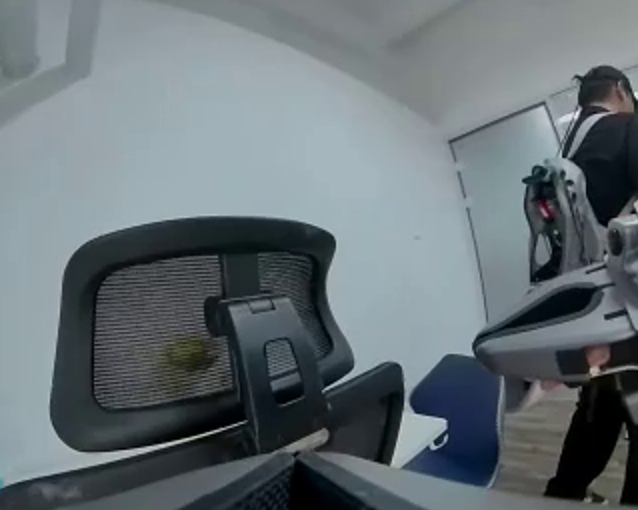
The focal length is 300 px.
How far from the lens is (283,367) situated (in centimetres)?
21.2

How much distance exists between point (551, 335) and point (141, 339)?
0.263 meters

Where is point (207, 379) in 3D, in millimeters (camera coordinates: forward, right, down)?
(228, -94, 104)

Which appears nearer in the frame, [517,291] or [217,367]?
[217,367]

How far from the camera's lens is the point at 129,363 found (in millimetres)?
197

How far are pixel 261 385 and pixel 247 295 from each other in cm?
8.3

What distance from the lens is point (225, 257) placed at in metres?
0.243

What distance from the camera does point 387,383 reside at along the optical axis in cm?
35.6

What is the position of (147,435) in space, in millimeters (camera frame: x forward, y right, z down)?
(187, -134, 140)

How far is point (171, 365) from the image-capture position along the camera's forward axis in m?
0.214

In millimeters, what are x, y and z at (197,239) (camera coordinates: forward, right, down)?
(218, -92, -14)

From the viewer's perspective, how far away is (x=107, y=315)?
19.3cm

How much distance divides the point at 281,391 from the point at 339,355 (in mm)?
152

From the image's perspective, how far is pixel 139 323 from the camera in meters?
0.205

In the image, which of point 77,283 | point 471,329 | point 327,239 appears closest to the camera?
point 77,283

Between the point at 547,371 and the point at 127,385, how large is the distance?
0.900ft

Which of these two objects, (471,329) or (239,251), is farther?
(471,329)

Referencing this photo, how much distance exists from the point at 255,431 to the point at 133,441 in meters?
0.104

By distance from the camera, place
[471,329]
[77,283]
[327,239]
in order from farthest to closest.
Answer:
1. [471,329]
2. [327,239]
3. [77,283]

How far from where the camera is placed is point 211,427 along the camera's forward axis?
0.219 m

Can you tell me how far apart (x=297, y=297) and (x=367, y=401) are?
14.8 centimetres

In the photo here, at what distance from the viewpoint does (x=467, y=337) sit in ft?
6.859
